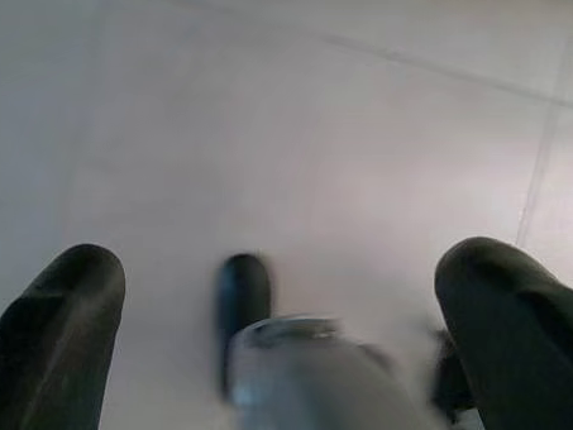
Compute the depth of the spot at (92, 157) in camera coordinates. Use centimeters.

about 59.6 centimeters

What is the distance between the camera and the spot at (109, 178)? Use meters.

about 0.598 meters

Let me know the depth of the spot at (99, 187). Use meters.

about 0.597 meters

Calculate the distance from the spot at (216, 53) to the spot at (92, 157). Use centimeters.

about 19.1 centimeters

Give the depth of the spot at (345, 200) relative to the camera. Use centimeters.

about 63.5 centimeters

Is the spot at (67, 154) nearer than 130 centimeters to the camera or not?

yep

